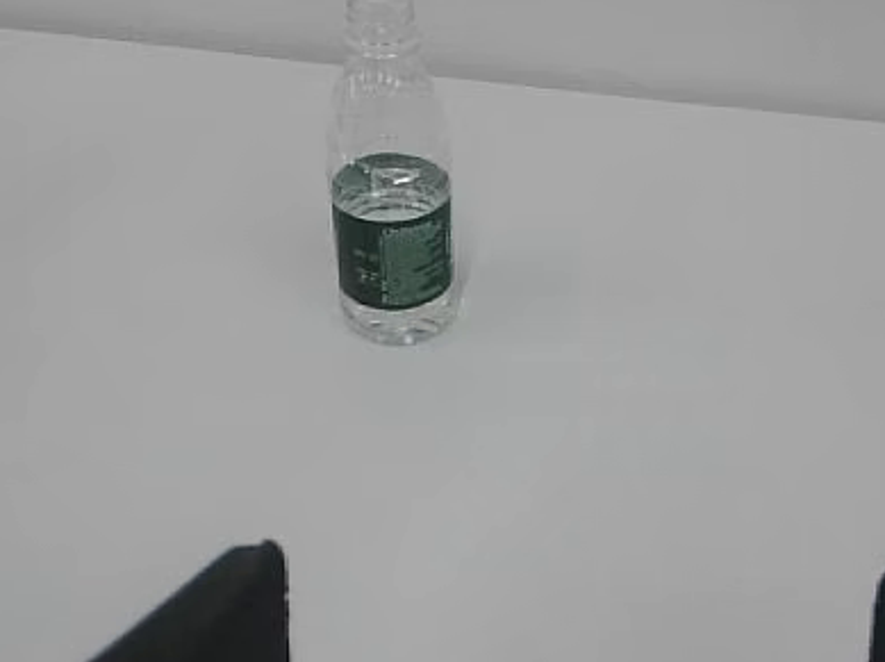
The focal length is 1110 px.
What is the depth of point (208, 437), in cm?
50.7
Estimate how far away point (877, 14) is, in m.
0.78
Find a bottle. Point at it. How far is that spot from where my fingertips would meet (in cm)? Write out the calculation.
Where the fingertips would meet: pixel (575, 582), depth ~ 12.1 cm
Bottle: pixel (390, 137), depth ~ 50.4 cm
Ahead = object depth - fingertip depth = 50.4 - 12.1 = 38.3 cm
Right of the fingertips ~ -8.7 cm
Down from the fingertips ~ -12.1 cm
Total distance = sqrt(ahead**2 + right**2 + down**2) = sqrt(38.3**2 + (-8.7)**2 + (-12.1)**2) = 41.1 cm
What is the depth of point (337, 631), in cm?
43.4
